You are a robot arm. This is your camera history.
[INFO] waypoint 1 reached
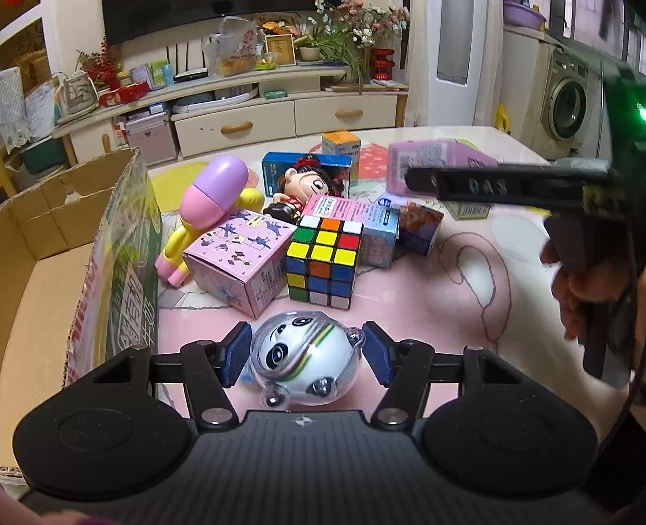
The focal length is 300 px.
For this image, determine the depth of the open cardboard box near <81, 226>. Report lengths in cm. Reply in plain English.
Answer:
The open cardboard box near <81, 226> has a depth from the camera of 27 cm.
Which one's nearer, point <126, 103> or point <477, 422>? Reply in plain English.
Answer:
For point <126, 103> versus point <477, 422>, closer to the camera is point <477, 422>.
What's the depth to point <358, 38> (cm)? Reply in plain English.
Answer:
Relative to the camera, point <358, 38> sits at a depth of 111 cm.
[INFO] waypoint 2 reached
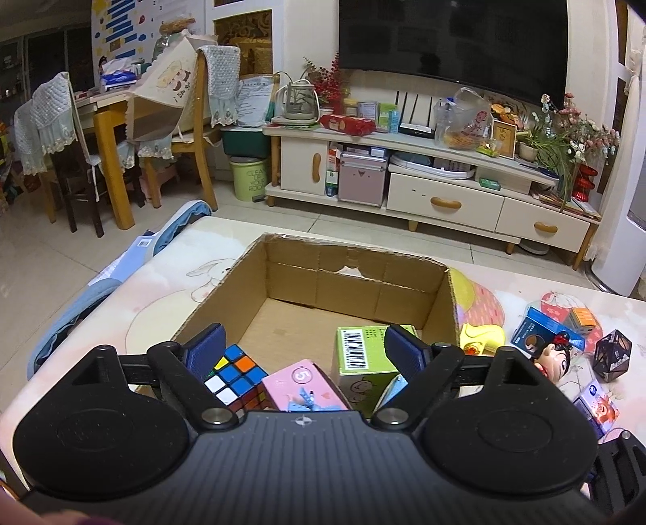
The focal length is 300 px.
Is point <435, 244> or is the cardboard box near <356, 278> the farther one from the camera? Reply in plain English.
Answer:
Seen from the camera, of point <435, 244> and the cardboard box near <356, 278> the further one is point <435, 244>.
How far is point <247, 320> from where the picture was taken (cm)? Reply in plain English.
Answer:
In this image, the depth of point <247, 320> is roughly 32 cm.
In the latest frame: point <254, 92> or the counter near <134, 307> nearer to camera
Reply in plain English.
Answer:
Out of point <254, 92> and the counter near <134, 307>, closest to the camera is the counter near <134, 307>.
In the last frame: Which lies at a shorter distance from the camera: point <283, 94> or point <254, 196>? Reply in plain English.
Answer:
Between point <254, 196> and point <283, 94>, the nearer to the camera turns out to be point <283, 94>.
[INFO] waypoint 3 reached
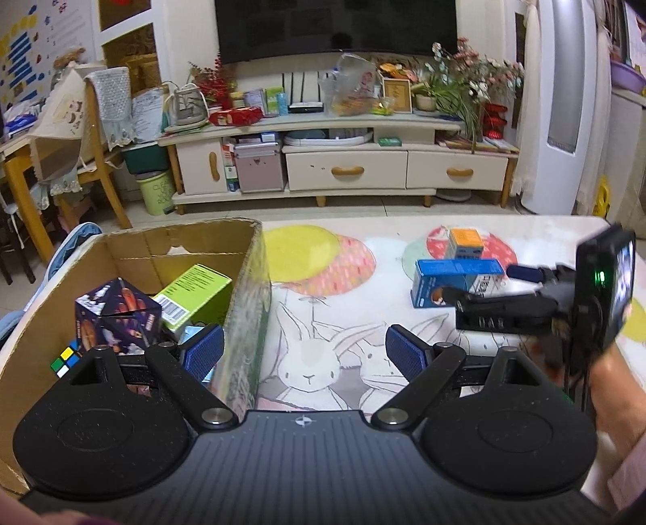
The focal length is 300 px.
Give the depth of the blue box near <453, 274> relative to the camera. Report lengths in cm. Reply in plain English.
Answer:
From the look of it, the blue box near <453, 274> is 27 cm from the camera.
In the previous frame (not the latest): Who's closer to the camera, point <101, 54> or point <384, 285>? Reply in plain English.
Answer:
For point <101, 54> versus point <384, 285>, closer to the camera is point <384, 285>.
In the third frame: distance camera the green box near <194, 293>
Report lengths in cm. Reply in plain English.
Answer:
Looking through the camera, the green box near <194, 293> is about 24 cm away.
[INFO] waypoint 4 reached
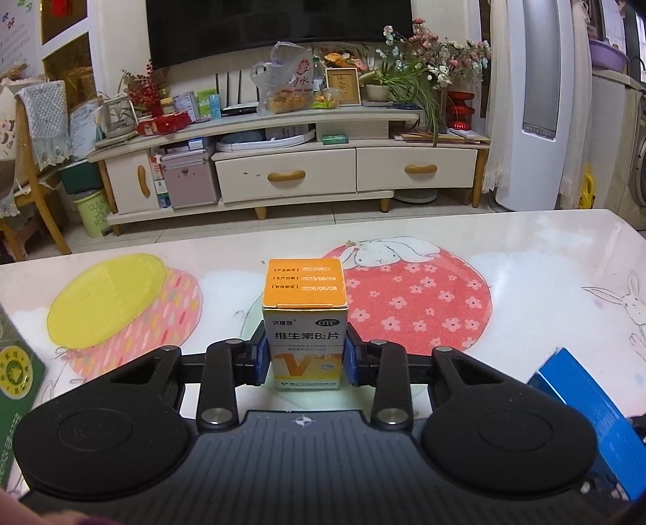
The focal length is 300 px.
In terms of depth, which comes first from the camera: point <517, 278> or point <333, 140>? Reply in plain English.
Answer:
Of point <517, 278> and point <333, 140>, the camera is closer to point <517, 278>.
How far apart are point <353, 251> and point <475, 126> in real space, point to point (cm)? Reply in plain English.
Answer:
Measured point to point, point <353, 251> and point <475, 126> are 136 cm apart.
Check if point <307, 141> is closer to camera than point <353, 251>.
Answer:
No.
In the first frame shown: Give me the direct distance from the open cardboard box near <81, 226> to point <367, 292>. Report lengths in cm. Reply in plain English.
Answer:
Taking depth into account, the open cardboard box near <81, 226> and point <367, 292> are 32 cm apart.
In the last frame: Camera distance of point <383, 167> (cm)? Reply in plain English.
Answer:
Relative to the camera, point <383, 167> sits at a depth of 107 cm.
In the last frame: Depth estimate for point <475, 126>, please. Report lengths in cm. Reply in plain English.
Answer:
In camera coordinates, point <475, 126> has a depth of 117 cm.
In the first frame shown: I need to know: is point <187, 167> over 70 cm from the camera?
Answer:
No.
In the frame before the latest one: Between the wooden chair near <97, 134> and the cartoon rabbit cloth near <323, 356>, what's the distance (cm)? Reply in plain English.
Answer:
Straight-line distance, the wooden chair near <97, 134> to the cartoon rabbit cloth near <323, 356>: 134 cm.
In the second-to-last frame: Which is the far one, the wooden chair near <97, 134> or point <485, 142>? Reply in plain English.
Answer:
For the wooden chair near <97, 134> versus point <485, 142>, the deeper object is point <485, 142>.
